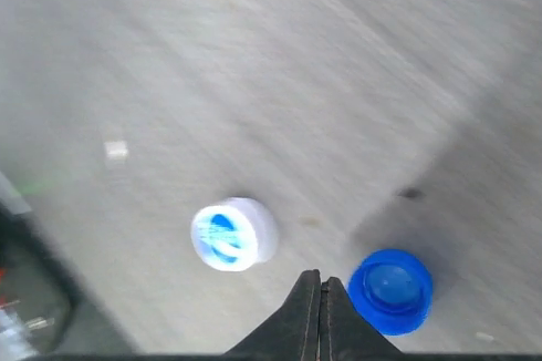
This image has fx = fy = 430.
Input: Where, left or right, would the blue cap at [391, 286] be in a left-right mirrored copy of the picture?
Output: left
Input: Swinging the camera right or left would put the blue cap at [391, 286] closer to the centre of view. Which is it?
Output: right
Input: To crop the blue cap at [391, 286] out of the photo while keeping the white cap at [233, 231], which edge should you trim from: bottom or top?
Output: bottom
